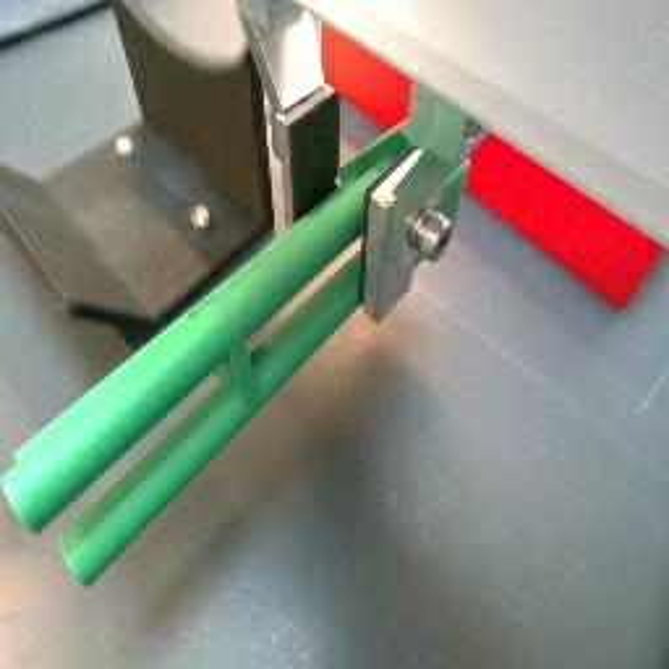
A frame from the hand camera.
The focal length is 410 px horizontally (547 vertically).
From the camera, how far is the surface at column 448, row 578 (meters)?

Close to 0.139 m.

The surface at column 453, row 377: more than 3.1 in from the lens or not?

Yes.

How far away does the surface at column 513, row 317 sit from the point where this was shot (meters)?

Approximately 0.196 m.

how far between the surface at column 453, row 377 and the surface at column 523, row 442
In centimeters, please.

My estimate is 3.4 cm.

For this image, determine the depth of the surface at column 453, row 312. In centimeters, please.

Looks like 19.7 cm.

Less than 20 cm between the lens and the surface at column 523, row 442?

Yes.

